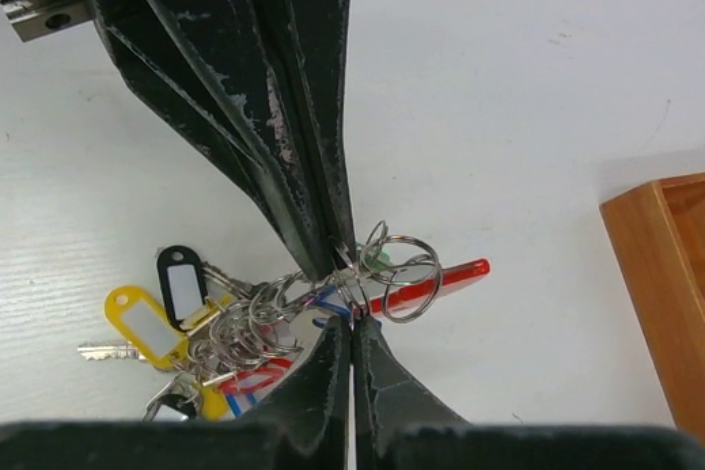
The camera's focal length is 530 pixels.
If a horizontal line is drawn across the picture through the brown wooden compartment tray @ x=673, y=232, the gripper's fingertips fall below it.
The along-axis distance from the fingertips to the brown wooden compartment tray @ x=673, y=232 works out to 14.8 cm.
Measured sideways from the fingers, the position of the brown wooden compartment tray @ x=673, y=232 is 20.4 cm right.
